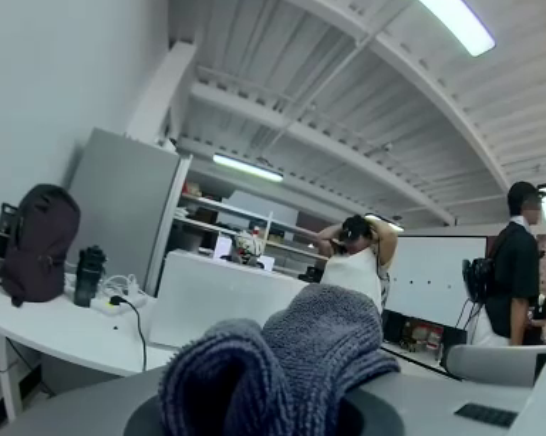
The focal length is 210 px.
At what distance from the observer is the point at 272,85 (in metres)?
2.30

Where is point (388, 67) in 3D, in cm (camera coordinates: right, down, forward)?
(106.5, -140.1, 167.7)

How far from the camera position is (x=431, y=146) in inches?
98.04

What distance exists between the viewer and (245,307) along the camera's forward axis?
555 mm

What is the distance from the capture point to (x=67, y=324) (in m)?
0.38

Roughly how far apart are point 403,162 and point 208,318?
11.559ft

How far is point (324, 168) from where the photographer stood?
3.90 metres

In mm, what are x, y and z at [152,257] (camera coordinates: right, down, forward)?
(-617, 196, 993)

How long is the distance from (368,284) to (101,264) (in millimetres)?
1406

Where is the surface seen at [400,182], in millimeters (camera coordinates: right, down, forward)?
(2206, -652, 3481)

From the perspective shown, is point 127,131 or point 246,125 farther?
point 246,125

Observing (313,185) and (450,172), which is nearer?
(450,172)

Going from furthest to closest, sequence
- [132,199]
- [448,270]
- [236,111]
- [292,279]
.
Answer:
[236,111]
[448,270]
[132,199]
[292,279]

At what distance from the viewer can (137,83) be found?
1.35 m

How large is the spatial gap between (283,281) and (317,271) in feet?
8.87

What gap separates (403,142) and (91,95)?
323.7 cm

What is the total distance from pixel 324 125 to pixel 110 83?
2.47 m

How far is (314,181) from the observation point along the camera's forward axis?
4.54 m

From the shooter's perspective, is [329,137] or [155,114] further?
[329,137]

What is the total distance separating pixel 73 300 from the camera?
0.51 m

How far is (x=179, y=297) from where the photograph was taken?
49.4cm

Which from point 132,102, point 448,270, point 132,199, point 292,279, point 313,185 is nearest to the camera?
point 292,279

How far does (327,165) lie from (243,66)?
2243 mm
